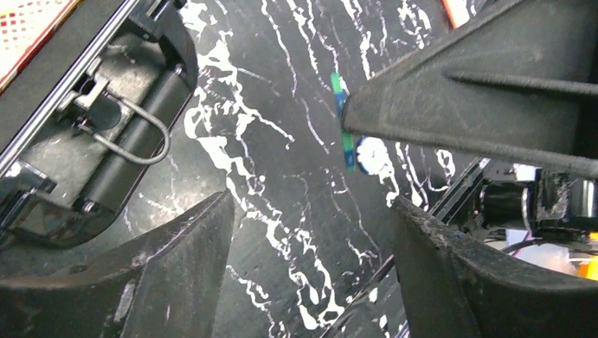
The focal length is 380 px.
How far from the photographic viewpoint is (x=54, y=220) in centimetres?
18.2

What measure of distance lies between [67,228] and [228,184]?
4.22 inches

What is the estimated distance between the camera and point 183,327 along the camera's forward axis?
9.8 cm

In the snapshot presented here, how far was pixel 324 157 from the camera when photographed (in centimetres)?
33.0

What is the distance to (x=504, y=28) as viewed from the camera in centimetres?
11.5

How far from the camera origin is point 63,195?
21.3 centimetres

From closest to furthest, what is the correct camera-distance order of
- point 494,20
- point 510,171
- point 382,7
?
point 494,20
point 382,7
point 510,171

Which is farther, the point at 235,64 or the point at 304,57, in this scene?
the point at 304,57

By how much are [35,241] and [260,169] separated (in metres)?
0.146

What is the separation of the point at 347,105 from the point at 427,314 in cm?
6.7

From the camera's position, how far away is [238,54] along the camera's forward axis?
0.282 meters

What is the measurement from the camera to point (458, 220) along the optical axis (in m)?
0.448

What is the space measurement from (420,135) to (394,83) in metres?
0.019

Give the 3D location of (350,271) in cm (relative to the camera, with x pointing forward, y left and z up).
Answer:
(34.4, -4.8, -9.3)

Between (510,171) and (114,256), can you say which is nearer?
(114,256)

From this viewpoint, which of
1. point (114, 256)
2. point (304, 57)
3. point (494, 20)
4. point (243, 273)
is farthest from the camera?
point (304, 57)

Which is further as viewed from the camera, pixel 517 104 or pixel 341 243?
pixel 341 243

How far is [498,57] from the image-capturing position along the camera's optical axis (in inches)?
4.57

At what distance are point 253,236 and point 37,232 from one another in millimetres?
140

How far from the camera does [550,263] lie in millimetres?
589

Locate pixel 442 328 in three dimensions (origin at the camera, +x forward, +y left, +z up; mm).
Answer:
(88, -34, -38)

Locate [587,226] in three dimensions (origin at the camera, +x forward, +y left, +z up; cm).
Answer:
(36.1, -28.9, -5.8)

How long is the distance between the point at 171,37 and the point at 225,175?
101 mm
